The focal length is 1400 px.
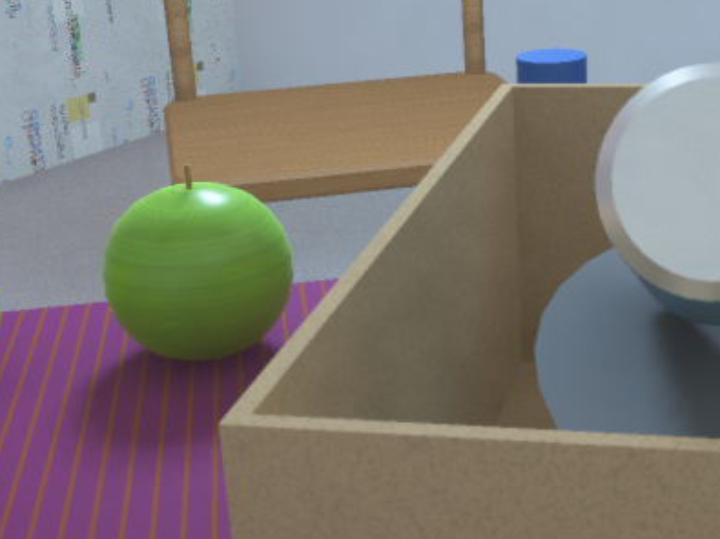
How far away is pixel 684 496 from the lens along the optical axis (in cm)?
25.4

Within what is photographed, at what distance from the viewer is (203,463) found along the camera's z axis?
52.3cm

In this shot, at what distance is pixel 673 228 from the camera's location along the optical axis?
11.80 inches

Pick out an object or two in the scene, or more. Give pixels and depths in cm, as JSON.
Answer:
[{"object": "can", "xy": [717, 190], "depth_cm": 29.8}]

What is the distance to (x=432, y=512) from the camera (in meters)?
0.270

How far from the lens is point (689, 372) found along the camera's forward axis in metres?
0.402
